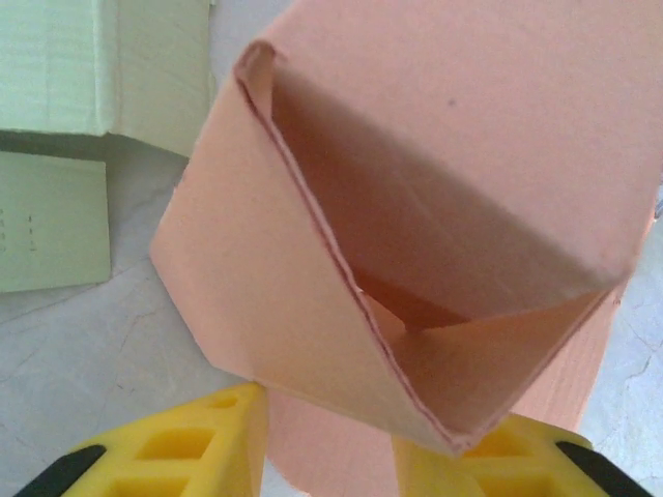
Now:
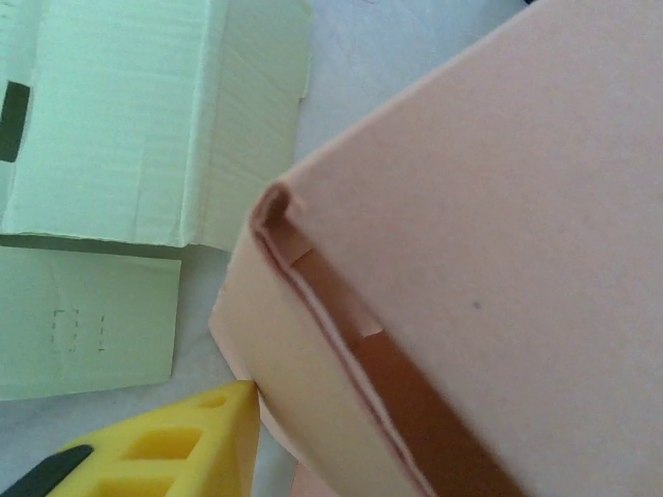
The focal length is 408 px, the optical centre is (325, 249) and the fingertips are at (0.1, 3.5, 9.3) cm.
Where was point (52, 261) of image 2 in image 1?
out of view
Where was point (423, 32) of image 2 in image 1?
out of view
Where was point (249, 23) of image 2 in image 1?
out of view
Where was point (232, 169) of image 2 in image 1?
[143, 65]
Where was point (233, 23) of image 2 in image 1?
out of view
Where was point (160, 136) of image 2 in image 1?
[60, 27]
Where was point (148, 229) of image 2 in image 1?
[63, 118]
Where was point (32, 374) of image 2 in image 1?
out of view
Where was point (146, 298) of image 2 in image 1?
[75, 196]
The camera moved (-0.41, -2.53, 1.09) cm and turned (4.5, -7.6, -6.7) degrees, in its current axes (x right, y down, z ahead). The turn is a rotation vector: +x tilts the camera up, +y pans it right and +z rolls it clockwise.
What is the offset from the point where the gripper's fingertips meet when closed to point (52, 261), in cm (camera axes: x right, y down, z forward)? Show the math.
Match in image 1: out of view, so can't triangulate
Depth by eye ≈ 9.6 cm
Right of the camera = (x − centre x) × depth / focal length = (52 − 325) × 9.6 / 408 = -6.4 cm
Down from the camera = (y − centre y) × depth / focal length = (261 − 249) × 9.6 / 408 = 0.3 cm
Offset = (right, down, depth) − fingertips = (-6.4, 0.3, 9.6) − (0.1, 3.5, 9.3) = (-6.5, -3.2, 0.3) cm
Between the fingers? no
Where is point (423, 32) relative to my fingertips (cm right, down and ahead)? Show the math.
Match in image 1: out of view, so can't triangulate
Depth by eye ≈ 17.6 cm
Right of the camera ≈ 4.3 cm
Down from the camera ≈ -9.5 cm
Offset = (right, down, depth) − fingertips = (4.3, -9.5, 17.6) − (0.1, 3.5, 9.3) = (4.2, -13.0, 8.3) cm
Between the fingers? no
